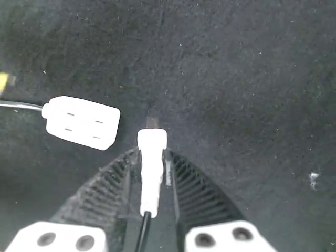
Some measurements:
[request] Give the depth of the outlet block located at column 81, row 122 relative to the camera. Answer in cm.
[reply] about 18.3cm
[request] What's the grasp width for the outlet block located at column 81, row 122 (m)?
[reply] about 0.034m
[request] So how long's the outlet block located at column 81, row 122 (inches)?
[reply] about 2.4in
